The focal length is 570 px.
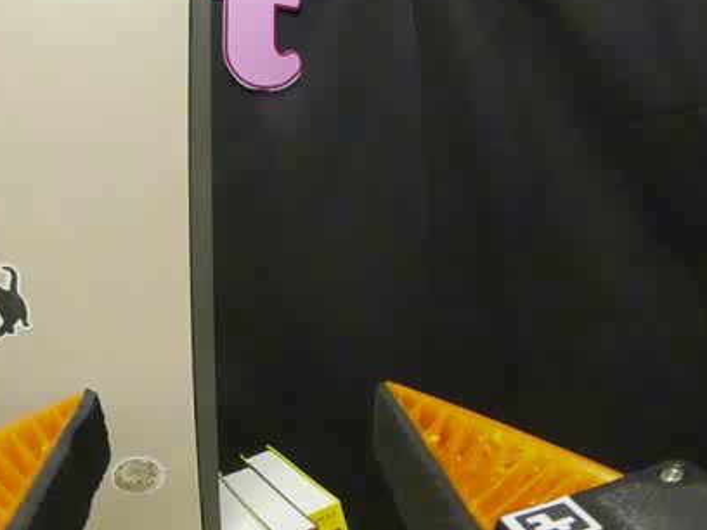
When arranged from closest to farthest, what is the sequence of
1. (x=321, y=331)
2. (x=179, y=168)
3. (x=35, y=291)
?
(x=35, y=291) < (x=179, y=168) < (x=321, y=331)

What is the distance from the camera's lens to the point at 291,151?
1.042 m

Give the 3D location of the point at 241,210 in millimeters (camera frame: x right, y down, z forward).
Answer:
(-204, -112, 995)

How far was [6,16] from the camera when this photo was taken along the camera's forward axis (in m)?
0.297

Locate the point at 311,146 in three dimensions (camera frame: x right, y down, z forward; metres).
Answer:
(-0.081, -0.263, 1.064)

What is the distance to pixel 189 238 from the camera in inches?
15.73

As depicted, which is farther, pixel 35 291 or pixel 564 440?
pixel 564 440

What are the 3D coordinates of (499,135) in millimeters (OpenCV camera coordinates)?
(317, -291, 1119)

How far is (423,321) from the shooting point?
1279mm

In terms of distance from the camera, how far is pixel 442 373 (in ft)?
4.098

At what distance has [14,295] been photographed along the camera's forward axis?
13.38 inches

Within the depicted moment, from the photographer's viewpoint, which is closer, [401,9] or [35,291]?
[35,291]

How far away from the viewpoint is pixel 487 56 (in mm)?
1122

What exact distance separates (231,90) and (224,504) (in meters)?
0.788

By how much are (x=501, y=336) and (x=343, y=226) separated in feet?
1.411

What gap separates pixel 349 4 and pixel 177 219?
0.937m

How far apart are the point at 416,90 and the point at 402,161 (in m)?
0.194

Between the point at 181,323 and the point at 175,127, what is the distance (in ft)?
0.556

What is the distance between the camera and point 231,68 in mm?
948

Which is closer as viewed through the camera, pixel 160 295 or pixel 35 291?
pixel 35 291

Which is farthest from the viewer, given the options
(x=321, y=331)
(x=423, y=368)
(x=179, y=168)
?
(x=423, y=368)

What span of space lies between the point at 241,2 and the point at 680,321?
3.451ft

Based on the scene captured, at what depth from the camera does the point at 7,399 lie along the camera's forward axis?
1.143 ft
